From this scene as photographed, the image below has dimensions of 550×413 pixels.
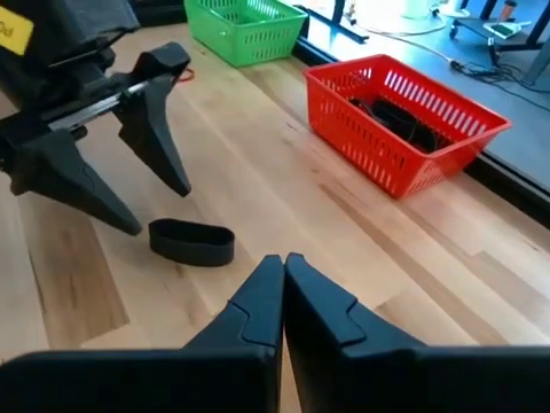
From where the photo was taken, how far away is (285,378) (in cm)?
20.3

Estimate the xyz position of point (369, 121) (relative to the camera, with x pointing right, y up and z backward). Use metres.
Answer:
(0.075, 0.068, -0.301)

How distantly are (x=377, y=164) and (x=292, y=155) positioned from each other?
0.078 meters

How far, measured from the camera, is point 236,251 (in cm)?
26.1

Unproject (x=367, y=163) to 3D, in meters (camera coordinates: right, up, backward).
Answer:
(0.080, 0.037, -0.329)

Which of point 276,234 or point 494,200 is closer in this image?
point 276,234

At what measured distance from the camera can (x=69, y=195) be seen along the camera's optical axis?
0.215 m

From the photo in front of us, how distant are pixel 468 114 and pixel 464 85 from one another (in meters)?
2.536

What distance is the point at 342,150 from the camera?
353 mm

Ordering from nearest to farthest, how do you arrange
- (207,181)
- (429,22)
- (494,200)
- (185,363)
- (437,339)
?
(185,363) < (437,339) < (207,181) < (494,200) < (429,22)

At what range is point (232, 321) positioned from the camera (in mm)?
64

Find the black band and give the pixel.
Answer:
(191, 242)

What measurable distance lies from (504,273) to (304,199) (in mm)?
155

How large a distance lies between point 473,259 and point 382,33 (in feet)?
10.610

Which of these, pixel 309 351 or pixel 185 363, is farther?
pixel 309 351

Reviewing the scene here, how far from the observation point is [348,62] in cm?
37.5

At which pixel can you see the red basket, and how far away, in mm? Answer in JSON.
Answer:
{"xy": [405, 121], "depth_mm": 373}

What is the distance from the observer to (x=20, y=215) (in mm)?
260

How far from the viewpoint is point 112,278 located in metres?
0.233
